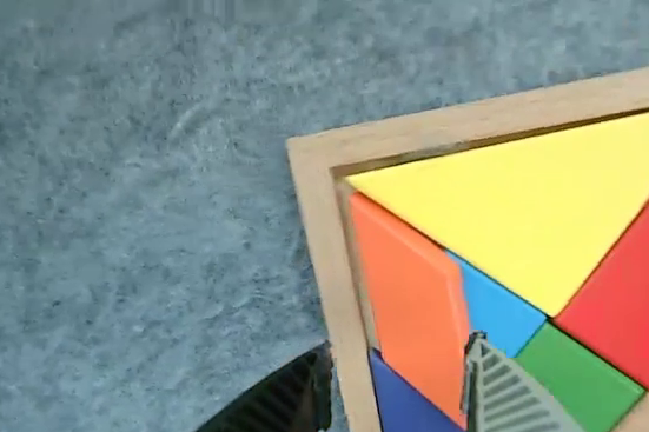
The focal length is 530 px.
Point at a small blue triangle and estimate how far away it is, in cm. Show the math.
Position in the image: (498, 312)
Endpoints: (470, 323), (498, 284)
Size in the image = sqrt((498 - 470)**2 + (323 - 284)**2) = 48 px
Physical size ~ 1.3 cm
Depth = focal length * physical size / size in the image = 530 * 1.3 / 48 = 14.4 cm
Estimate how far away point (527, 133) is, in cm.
13.8
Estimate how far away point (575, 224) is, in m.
0.14
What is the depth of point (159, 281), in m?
0.16
